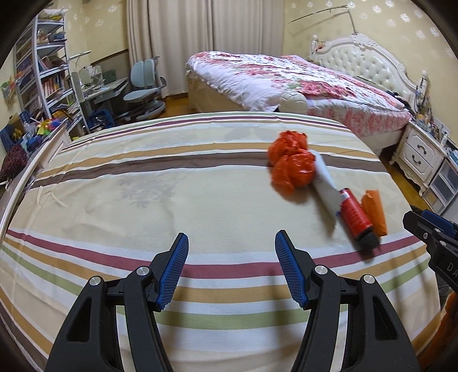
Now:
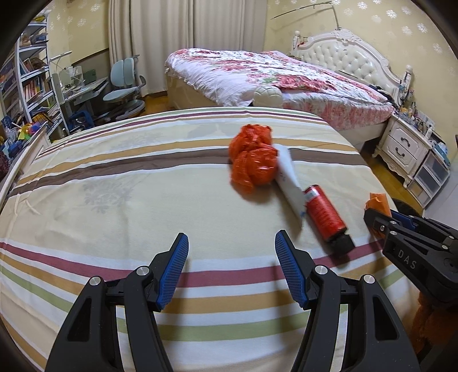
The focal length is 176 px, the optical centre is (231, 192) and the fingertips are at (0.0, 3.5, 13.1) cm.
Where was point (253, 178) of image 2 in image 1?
[293, 180]
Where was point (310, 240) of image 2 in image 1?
[342, 237]
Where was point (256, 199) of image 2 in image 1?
[295, 199]
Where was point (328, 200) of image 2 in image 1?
[357, 202]
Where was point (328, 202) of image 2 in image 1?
[357, 203]
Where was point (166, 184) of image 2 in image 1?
[209, 183]
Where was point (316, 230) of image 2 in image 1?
[347, 228]
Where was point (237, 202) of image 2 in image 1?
[278, 201]
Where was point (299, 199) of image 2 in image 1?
[335, 200]
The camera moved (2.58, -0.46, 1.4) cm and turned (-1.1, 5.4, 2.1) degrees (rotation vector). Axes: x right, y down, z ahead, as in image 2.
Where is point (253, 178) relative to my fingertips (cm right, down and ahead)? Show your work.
In image 1: (293, 180)
Lens distortion: too large to triangulate
Estimated depth ≈ 16.1 cm
Right of the camera = (x - centre x) * depth / focal length = (253 - 231) * 16.1 / 176 = 2.0 cm
Down from the camera = (y - centre y) * depth / focal length = (178 - 192) * 16.1 / 176 = -1.3 cm
From the fingertips = (right, down, depth) - fingertips = (2.0, -1.3, 16.1) - (0.0, 3.5, 13.1) = (2.0, -4.8, 3.0) cm
Would the fingertips close on that exact spot? no
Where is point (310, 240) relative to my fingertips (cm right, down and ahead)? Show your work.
In image 1: (342, 237)
Lens distortion: too large to triangulate
Estimated depth ≈ 13.6 cm
Right of the camera ≈ 6.7 cm
Down from the camera ≈ 4.1 cm
From the fingertips = (right, down, depth) - fingertips = (6.7, 4.1, 13.6) - (0.0, 3.5, 13.1) = (6.7, 0.6, 0.5) cm
Would the fingertips close on that exact spot? no
